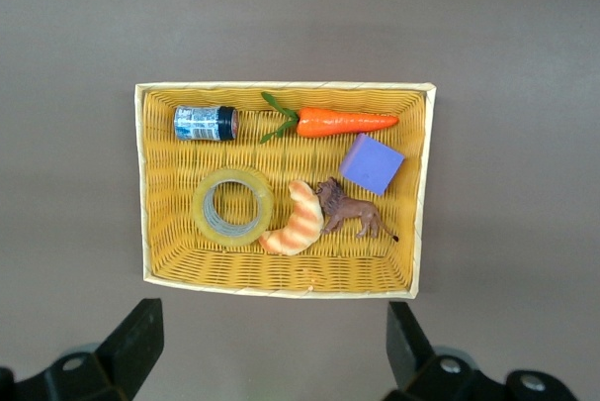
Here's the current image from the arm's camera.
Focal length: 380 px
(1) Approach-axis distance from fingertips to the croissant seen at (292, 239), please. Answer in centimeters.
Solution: About 37.9 centimeters, forward only.
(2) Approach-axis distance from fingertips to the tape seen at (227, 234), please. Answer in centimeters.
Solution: About 36.6 centimeters, forward only.
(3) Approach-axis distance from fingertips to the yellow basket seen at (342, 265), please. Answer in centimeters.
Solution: About 39.1 centimeters, forward only.
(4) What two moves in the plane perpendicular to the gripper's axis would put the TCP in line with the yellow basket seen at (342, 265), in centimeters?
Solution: The gripper should go 7.2 centimeters right and 12.7 centimeters down.
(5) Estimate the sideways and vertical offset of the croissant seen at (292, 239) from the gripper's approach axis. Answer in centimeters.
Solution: To center the croissant seen at (292, 239) on the tool axis, the gripper moves 0.3 centimeters left and 8.3 centimeters down.
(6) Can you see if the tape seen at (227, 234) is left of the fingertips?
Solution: Yes.
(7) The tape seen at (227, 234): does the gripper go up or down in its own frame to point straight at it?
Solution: In gripper coordinates, pointing straight at the tape seen at (227, 234) requires the gripper to move down.
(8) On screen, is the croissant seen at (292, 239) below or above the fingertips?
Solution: In the shot, the croissant seen at (292, 239) is above the fingertips.
